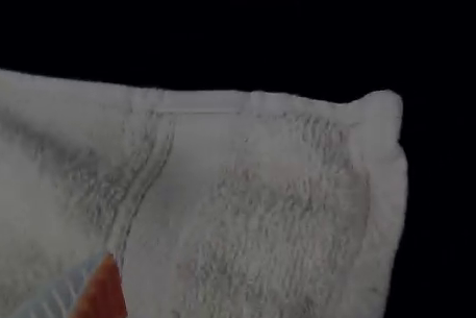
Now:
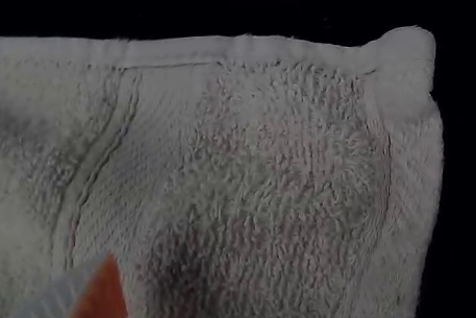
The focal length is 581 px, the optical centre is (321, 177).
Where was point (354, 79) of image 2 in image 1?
[342, 129]
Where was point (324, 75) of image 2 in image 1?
[319, 125]
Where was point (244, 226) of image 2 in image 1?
[260, 236]
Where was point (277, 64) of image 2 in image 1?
[284, 115]
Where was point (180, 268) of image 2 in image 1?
[211, 267]
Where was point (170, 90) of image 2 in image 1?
[200, 132]
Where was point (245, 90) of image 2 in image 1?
[259, 134]
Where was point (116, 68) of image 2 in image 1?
[154, 112]
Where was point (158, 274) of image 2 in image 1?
[195, 271]
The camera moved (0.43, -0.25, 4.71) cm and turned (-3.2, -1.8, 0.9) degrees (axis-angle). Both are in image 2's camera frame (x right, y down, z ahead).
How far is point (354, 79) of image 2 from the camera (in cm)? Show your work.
In image 1: (342, 129)
Lens distortion: small
With the camera's turn undone = (342, 129) rotated by (3.2, 1.8, -0.9) degrees = (359, 96)
Shift in y = 96 - 79 = 17 px
Pixels from centre = 96 - 177 = -81 px
Depth = (focal length * move down - pixels from centre * move ahead) / shift = (581 * (-0.25) - (-81) * 4.71) / 17 = (-145.25 - (-381.51)) / 17 = 236.26 / 17 = 13.9 cm
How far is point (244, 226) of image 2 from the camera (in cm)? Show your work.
In image 1: (260, 236)
Lens distortion: small
With the camera's turn undone = (260, 236) rotated by (3.2, 1.8, -0.9) degrees = (279, 204)
Shift in x = 279 - 244 = 35 px
Pixels from centre = 279 - 321 = -42 px
Depth = (focal length * move right - pixels from centre * move ahead) / shift = (581 * 0.43 - (-42) * 4.71) / 35 = (249.83 - (-197.82)) / 35 = 447.65 / 35 = 12.8 cm
